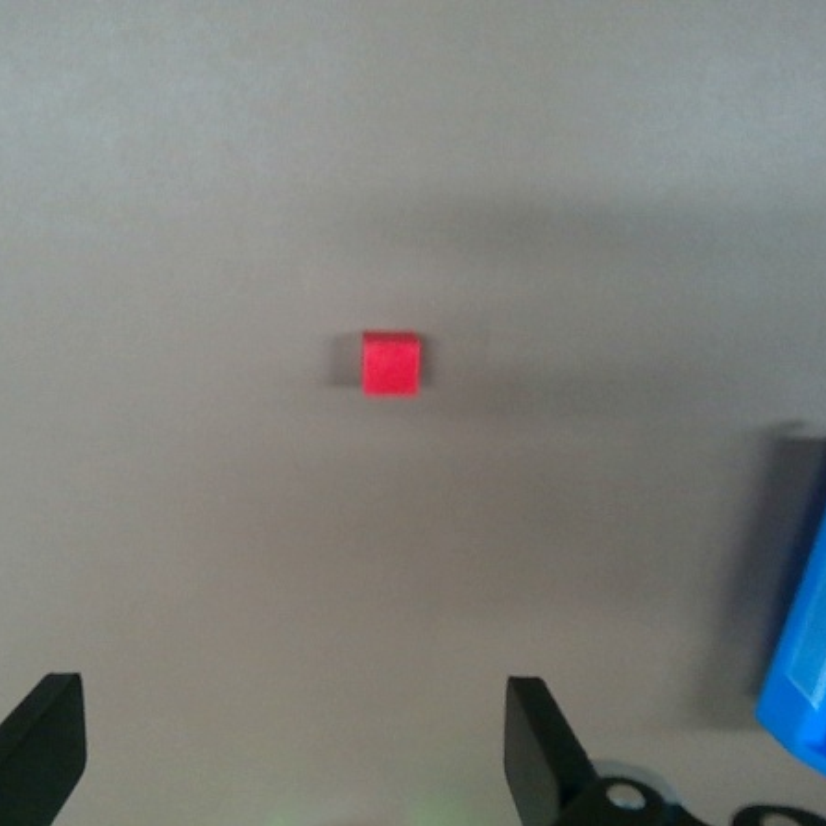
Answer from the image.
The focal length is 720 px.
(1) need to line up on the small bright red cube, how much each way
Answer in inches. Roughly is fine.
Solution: Go 1 inch to the right and 4 inches up.
